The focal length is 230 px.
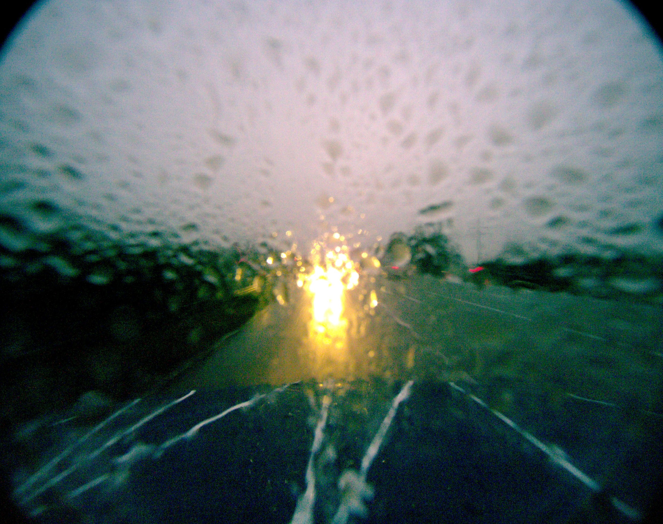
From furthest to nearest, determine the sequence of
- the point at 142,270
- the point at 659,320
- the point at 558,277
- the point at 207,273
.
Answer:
1. the point at 558,277
2. the point at 207,273
3. the point at 142,270
4. the point at 659,320

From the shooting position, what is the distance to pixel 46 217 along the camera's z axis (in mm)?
9777

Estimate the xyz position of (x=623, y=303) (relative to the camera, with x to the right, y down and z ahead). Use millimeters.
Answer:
(10081, 1336, 8063)

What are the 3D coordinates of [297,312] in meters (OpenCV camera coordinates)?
(-1.23, 1.65, 8.02)

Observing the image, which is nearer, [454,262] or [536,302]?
[536,302]

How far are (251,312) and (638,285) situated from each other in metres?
31.1

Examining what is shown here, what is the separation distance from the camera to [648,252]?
72.5ft

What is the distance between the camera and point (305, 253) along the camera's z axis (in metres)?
38.8

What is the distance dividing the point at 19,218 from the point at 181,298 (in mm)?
6370

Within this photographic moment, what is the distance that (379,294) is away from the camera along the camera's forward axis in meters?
12.3

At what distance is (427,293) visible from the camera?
40.1 ft

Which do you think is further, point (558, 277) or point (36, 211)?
point (558, 277)

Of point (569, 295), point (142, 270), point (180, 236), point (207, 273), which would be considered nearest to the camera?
point (142, 270)

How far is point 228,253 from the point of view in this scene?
242 feet

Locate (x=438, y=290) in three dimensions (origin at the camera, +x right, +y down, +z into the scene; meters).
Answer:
(5.96, 1.46, 13.19)

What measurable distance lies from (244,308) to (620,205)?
8.96 metres

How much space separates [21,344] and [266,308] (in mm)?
5637

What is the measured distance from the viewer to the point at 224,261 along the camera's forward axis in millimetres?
71485

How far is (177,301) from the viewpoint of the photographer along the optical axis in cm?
984

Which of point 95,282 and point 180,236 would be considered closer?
point 95,282

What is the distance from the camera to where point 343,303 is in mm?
9497

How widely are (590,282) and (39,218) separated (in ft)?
123

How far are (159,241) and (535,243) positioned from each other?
13.6m
